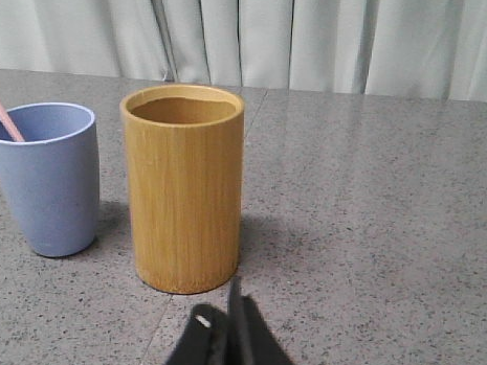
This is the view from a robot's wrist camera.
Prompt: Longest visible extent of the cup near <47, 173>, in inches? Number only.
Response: 4.7

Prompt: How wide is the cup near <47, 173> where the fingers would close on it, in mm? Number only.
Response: 69

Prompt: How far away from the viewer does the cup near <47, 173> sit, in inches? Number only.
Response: 14.2

